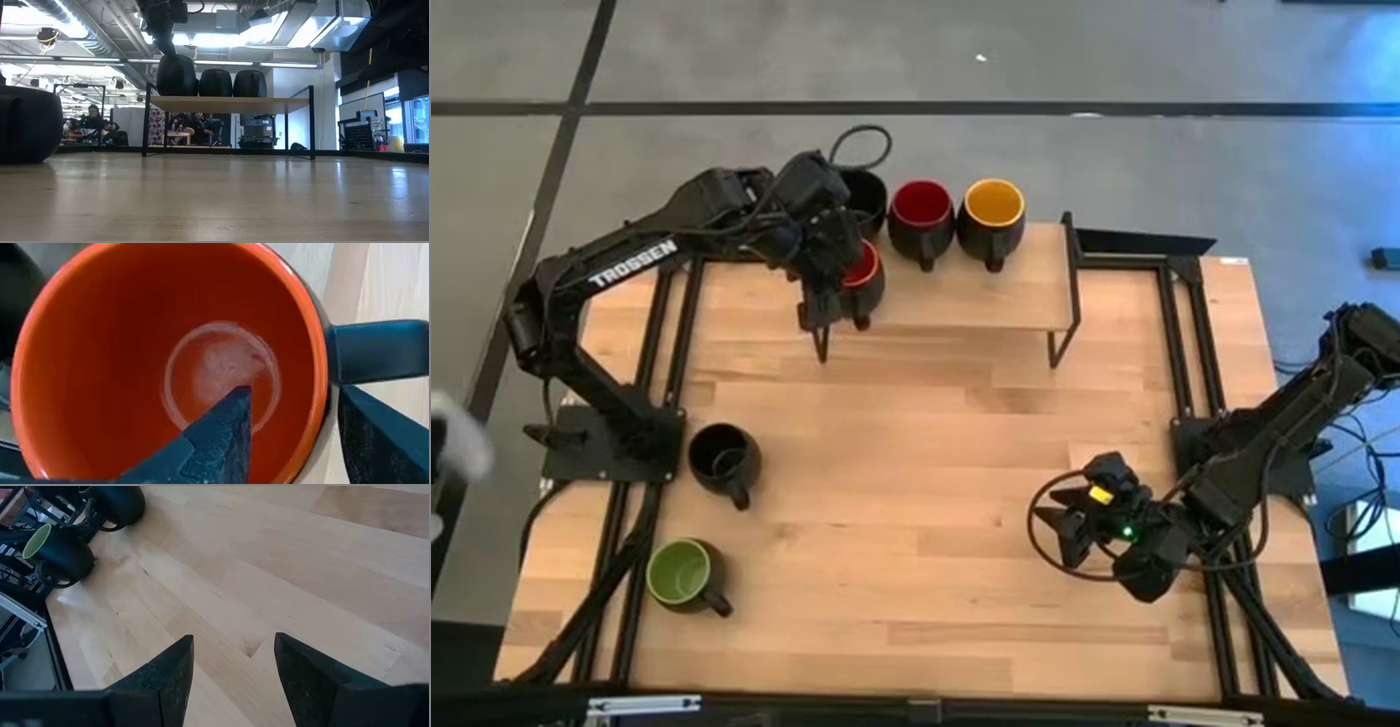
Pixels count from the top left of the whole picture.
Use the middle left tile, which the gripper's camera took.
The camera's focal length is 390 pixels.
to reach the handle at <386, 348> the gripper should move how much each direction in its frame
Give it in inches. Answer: 1 inch right, 0 inches up, 0 inches forward
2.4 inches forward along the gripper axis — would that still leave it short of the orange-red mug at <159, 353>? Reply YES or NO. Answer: NO
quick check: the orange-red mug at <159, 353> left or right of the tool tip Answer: left
